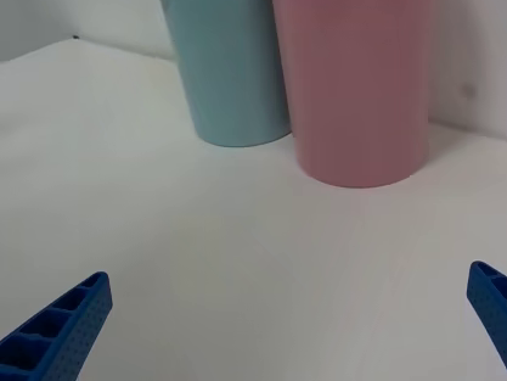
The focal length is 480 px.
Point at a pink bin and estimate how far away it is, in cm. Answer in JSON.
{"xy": [353, 35], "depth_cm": 40.6}
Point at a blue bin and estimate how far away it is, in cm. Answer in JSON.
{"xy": [218, 9], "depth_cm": 49.0}
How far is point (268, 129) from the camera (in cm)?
57.7
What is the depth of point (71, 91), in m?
0.795
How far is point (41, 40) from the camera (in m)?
1.154
